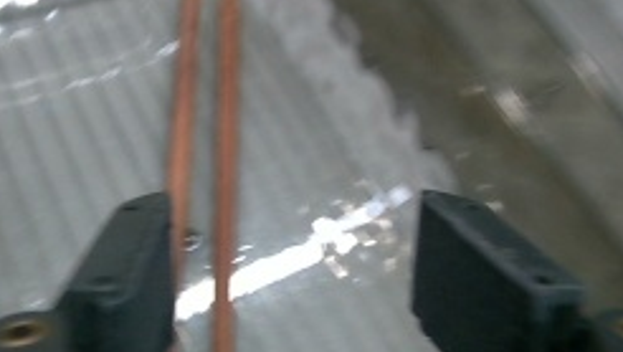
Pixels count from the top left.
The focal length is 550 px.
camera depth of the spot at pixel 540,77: 27.2 cm
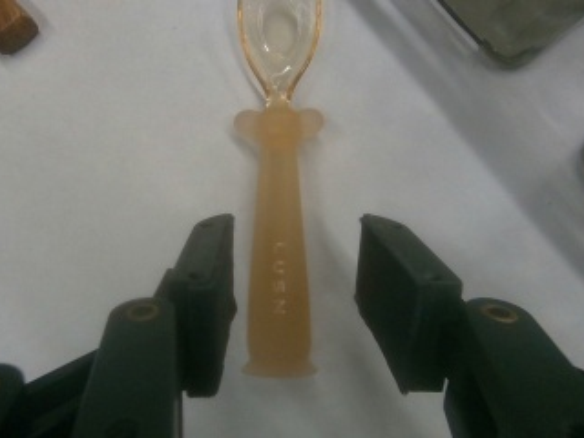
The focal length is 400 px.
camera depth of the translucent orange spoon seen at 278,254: 11.1 cm
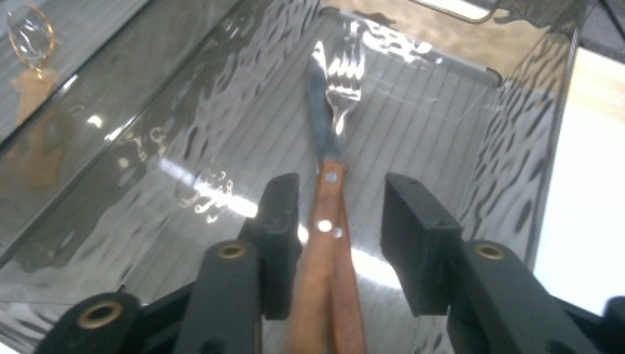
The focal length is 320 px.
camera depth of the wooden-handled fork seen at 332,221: 17.6 cm
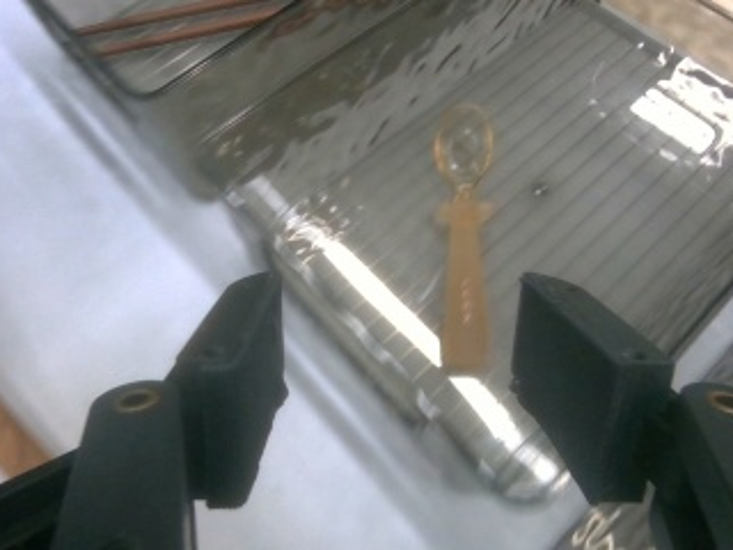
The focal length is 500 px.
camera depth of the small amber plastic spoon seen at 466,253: 23.0 cm
